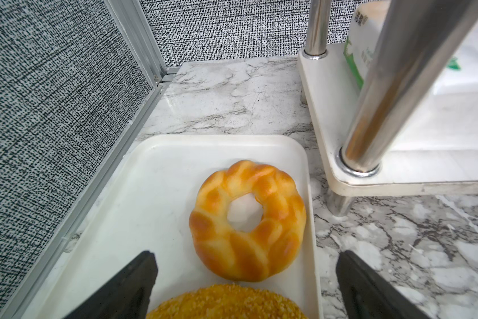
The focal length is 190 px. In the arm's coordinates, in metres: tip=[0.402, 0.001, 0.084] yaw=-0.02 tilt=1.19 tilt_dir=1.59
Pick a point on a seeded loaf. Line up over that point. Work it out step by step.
Seeded loaf: at (226, 303)
Going straight down, the gripper lands at: (251, 280)
Error right in the picture: about -0.015 m
Error up in the picture: about -0.013 m
Picture right, in the arm's axes = (cos(yaw), sin(yaw)) = (cos(-0.02), sin(-0.02)) = (1.000, -0.020)
Picture up, in the arm's axes = (-sin(yaw), cos(yaw)) = (0.020, 1.000)
Move = error right * picture right + error up * picture up = -0.015 * (1.000, -0.020) + (-0.013) * (0.020, 1.000) = (-0.015, -0.013) m
New position = tip + move = (0.402, 0.001) + (-0.015, -0.013) = (0.387, -0.012) m
Length of the move = sqrt((-0.015)^2 + (-0.013)^2) = 0.01985 m
Lined up before the move (within 0.02 m)? 0.01985 < 0.02, so yes
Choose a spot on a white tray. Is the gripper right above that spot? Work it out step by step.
White tray: at (170, 183)
Going straight down, the gripper lands at: (251, 280)
Error right in the picture: about -0.093 m
Error up in the picture: about 0.095 m
Picture right, in the arm's axes = (cos(yaw), sin(yaw)) = (cos(-0.02), sin(-0.02)) = (1.000, -0.020)
Picture up, in the arm's axes = (-sin(yaw), cos(yaw)) = (0.020, 1.000)
Move = error right * picture right + error up * picture up = -0.093 * (1.000, -0.020) + 0.095 * (0.020, 1.000) = (-0.091, 0.097) m
New position = tip + move = (0.402, 0.001) + (-0.091, 0.097) = (0.311, 0.098) m
Length of the move = sqrt((-0.091)^2 + 0.097^2) = 0.133 m
Lined up (within 0.02 m)? 0.133 >= 0.02, so no
